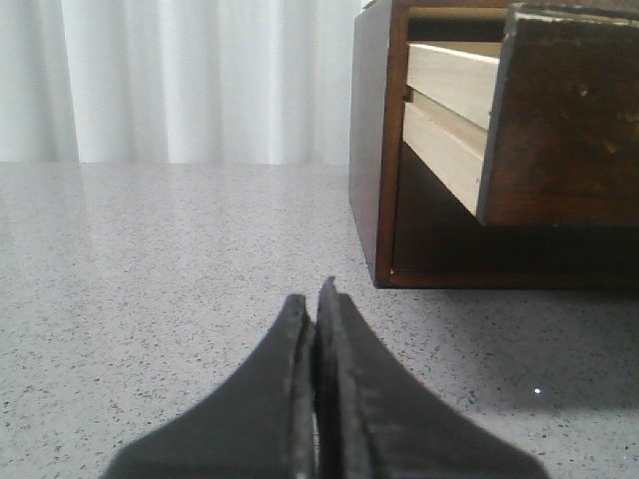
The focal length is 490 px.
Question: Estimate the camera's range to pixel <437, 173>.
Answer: It's about 10.2 inches away.

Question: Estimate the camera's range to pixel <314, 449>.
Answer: It's about 3.0 inches away.

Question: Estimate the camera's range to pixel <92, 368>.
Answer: It's about 10.9 inches away.

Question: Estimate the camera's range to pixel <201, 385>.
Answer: It's about 10.4 inches away.

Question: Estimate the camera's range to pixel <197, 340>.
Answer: It's about 12.0 inches away.

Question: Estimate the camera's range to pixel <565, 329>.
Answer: It's about 12.7 inches away.

